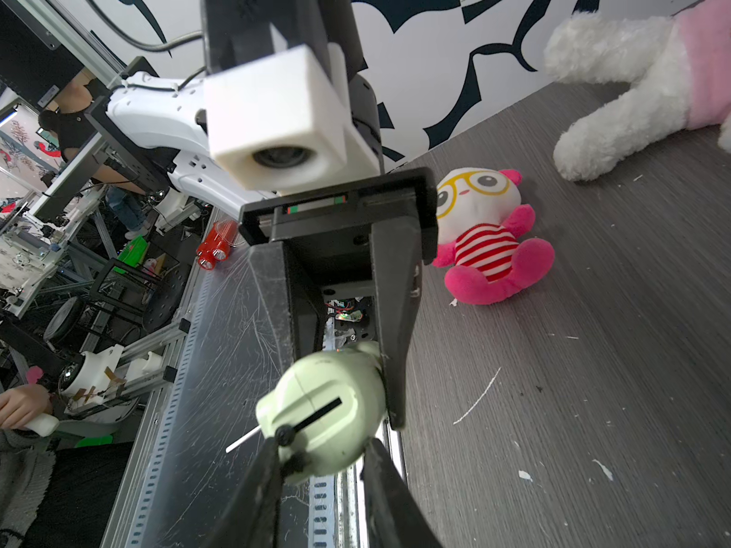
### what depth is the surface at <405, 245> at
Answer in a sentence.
That's 13.4 cm.

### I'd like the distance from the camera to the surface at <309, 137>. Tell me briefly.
About 7.2 cm from the camera.

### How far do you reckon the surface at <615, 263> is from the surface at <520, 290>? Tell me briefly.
Estimated: 9.3 cm.

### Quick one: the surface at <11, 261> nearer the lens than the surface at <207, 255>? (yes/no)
no

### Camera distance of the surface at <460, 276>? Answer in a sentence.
I'd estimate 36.2 cm.

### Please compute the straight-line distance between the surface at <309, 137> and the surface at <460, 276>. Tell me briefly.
Somewhere around 31.4 cm.

